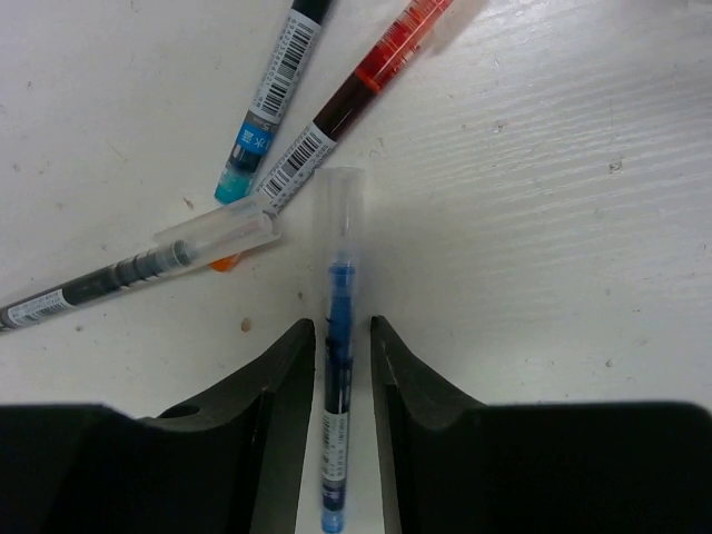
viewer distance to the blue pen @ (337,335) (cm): 14.9
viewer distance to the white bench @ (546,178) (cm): 13.0
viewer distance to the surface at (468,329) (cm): 14.8
